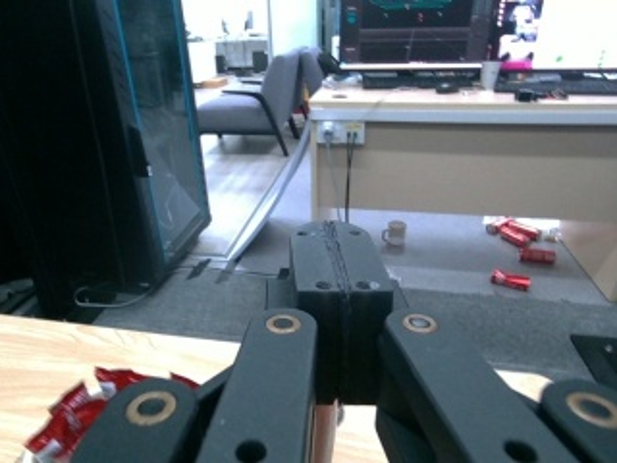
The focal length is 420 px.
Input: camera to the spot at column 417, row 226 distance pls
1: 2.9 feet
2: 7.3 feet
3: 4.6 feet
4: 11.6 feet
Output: 2: 7.3 feet
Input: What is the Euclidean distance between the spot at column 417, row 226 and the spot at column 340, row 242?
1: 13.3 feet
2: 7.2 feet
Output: 2: 7.2 feet
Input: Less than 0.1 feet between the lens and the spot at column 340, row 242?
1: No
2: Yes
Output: 1: No
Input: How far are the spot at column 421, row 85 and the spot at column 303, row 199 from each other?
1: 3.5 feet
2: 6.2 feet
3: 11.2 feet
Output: 1: 3.5 feet
